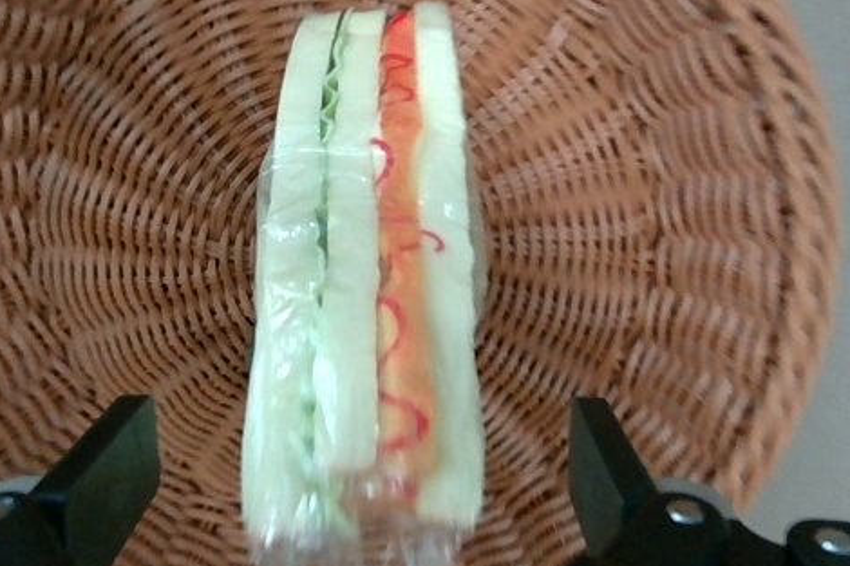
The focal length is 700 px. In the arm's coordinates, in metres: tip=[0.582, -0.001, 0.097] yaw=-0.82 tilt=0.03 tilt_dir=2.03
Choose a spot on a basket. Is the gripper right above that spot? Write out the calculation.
Basket: pixel (67, 37)
Spot straight below the gripper: (368, 407)
Error right in the picture ≈ -0.104 m
Error up in the picture ≈ 0.091 m
Picture right, in the arm's axes = (cos(yaw), sin(yaw)) = (cos(-0.82), sin(-0.82)) = (0.682, -0.731)
Picture up, in the arm's axes = (-sin(yaw), cos(yaw)) = (0.731, 0.682)
Move = error right × picture right + error up × picture up = -0.104 × (0.682, -0.731) + 0.091 × (0.731, 0.682) = (-0.004, 0.138) m
Goal = tip + move = (0.582, -0.001) + (-0.004, 0.138) = (0.578, 0.137) m
Distance to move = √((-0.004)² + 0.138²) = 0.138 m
Lined up (within 0.02 m)? 0.138 ≥ 0.02, so no
